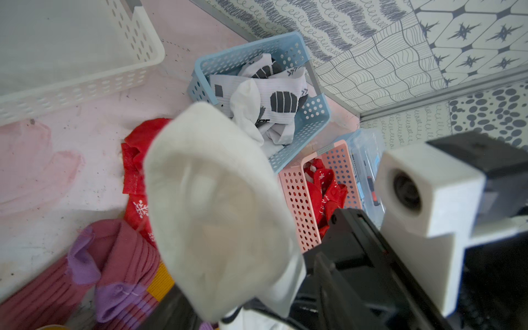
Operator: In the wrist cam view, is the white basket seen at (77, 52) up or down from where the gripper points, and by how much?
Robot: up: 9.8 centimetres
Operator: In the wrist cam view, is the white sock seen at (244, 102) up or down from where the gripper points, and by how much?
Robot: up: 2.7 centimetres
Operator: What's the left-right separation from the fingertips to the white sock seen at (244, 102)?
Robot: left: 2.7 centimetres
Operator: am i left of the white basket
(yes/no)
Robot: no
